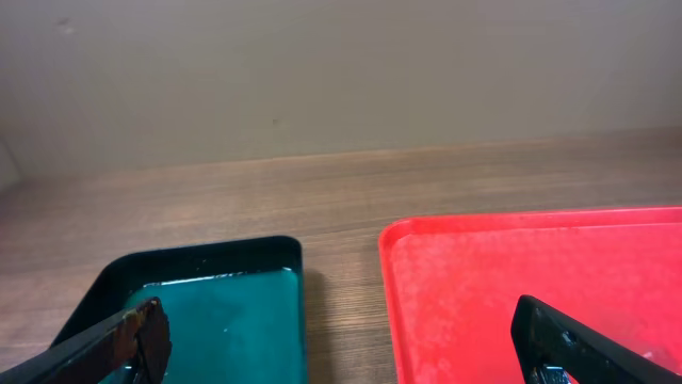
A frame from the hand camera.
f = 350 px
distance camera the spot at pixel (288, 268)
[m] 0.354 m.
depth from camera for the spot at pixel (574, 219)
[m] 0.390 m.
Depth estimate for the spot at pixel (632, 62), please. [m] 0.567 m.
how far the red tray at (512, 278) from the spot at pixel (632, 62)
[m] 0.499 m.
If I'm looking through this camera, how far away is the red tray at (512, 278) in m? 0.327 m.
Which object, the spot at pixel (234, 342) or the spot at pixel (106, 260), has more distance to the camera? The spot at pixel (106, 260).
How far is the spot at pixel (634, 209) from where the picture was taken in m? 0.388 m.
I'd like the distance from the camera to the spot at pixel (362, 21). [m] 0.517 m.
